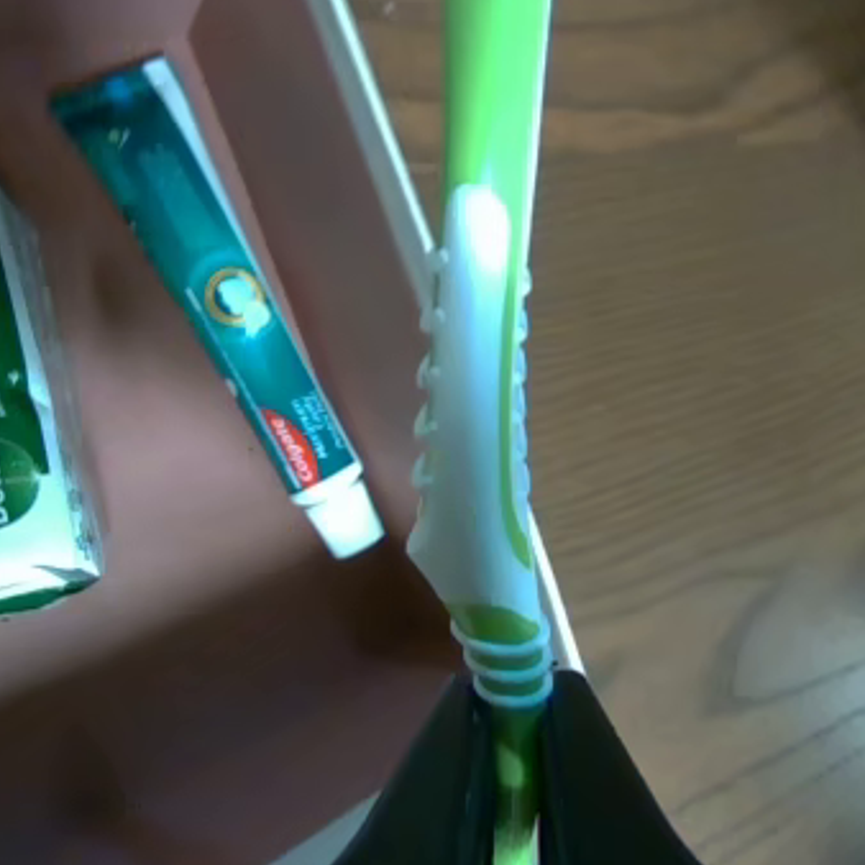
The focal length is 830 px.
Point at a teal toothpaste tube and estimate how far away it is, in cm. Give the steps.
Pixel: (124, 113)
Edge pixels: (106, 78), (380, 525)
Size in the image = √((380 − 106)² + (525 − 78)²) = 524 px
Real size ≈ 14.2 cm
Distance from the camera = focal length × real size / size in the image = 830 × 14.2 / 524 = 22.5 cm
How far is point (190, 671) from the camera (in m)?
0.23
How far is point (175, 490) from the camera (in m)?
0.23
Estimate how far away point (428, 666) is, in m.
0.26
